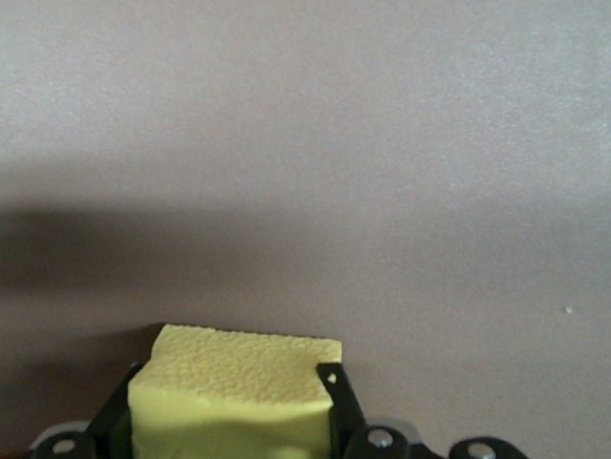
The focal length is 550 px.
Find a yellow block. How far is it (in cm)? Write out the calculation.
Position in the image: (231, 405)
Edges: (133, 424), (330, 436)
Apparent size = √((330 - 133)² + (436 - 424)²) = 197 px
Physical size ≈ 4.7 cm
Distance = focal length × physical size / apparent size = 550 × 4.7 / 197 = 13.1 cm
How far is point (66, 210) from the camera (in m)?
0.197
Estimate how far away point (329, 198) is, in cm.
18.7
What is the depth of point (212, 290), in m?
0.192
